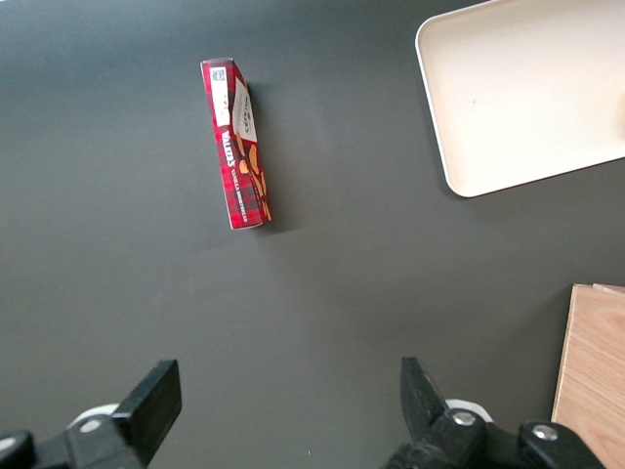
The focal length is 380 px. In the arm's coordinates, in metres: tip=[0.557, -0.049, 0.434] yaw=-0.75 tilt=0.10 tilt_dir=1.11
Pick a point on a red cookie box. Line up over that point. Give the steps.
Red cookie box: at (225, 83)
Where the gripper would land: (313, 252)
Error right in the image ≈ -0.105 m
Error up in the image ≈ 0.223 m
Image right, in the arm's axes = (cos(yaw), sin(yaw)) = (cos(-0.75), sin(-0.75)) = (0.732, -0.682)
Image up, in the arm's axes = (-sin(yaw), cos(yaw)) = (0.682, 0.732)
Move = error right · image right + error up · image up = -0.105 · (0.732, -0.682) + 0.223 · (0.682, 0.732) = (0.075, 0.235) m
Goal = tip + move = (0.557, -0.049) + (0.075, 0.235) = (0.632, 0.186) m
Length of the move = √(0.075² + 0.235²) = 0.247 m
Lined up before moving (within 0.02 m)? 0.247 ≥ 0.02, so no
